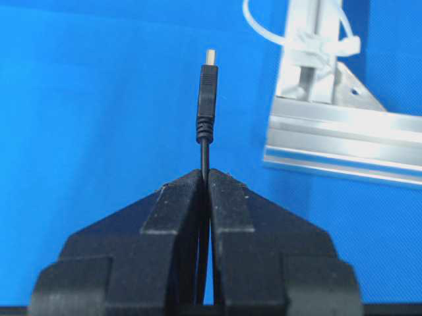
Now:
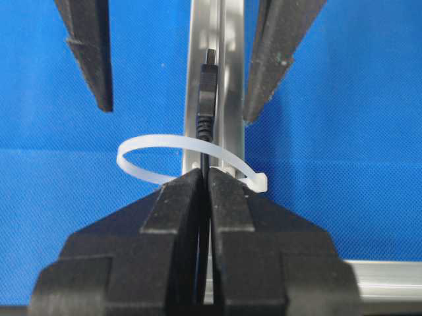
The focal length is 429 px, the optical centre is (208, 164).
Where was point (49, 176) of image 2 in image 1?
[160, 44]
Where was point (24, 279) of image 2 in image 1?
[137, 118]
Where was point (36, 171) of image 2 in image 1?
[150, 39]
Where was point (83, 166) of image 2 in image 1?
[189, 38]
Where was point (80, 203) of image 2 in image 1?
[186, 66]
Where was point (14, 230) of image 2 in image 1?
[131, 81]
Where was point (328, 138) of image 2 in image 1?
[409, 33]
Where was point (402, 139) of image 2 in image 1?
out of view
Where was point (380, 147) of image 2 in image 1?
out of view
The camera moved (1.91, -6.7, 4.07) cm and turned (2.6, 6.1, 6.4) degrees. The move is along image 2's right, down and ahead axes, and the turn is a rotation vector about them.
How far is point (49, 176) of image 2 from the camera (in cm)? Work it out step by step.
Match in image 1: (160, 44)
Lens distortion: small
Without the rotation = (160, 44) rotated by (-2.6, -6.1, -6.4) degrees = (102, 71)
Parallax in y = 71 - 176 = -105 px
Pixels from centre = 71 - 164 = -93 px
Depth = (focal length * move down - pixels from centre * move ahead) / parallax = (429 * (-6.7) - (-93) * 4.07) / (-105) = (-2874.3 - (-378.51)) / (-105) = -2495.79 / (-105) = 23.8 cm
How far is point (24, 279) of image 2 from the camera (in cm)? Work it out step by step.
Match in image 1: (137, 118)
Lens distortion: small
Without the rotation = (137, 118) rotated by (-2.6, -6.1, -6.4) degrees = (86, 148)
Parallax in y = 148 - 279 = -131 px
Pixels from centre = 148 - 164 = -16 px
Depth = (focal length * move down - pixels from centre * move ahead) / parallax = (429 * (-6.7) - (-16) * 4.07) / (-131) = (-2874.3 - (-65.12)) / (-131) = -2809.18 / (-131) = 21.4 cm
